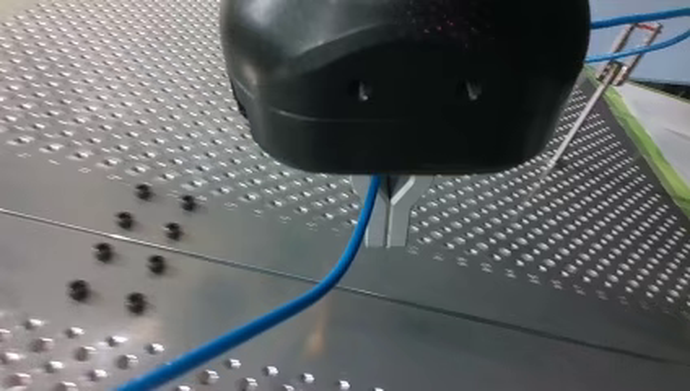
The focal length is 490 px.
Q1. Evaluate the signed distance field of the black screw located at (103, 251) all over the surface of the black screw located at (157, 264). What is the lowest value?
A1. about 0.8 in

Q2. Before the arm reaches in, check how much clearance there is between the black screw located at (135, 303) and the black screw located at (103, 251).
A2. about 1.3 in

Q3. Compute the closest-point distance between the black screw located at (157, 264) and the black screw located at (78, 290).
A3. about 1.3 in

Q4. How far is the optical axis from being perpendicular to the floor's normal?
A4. about 35 degrees

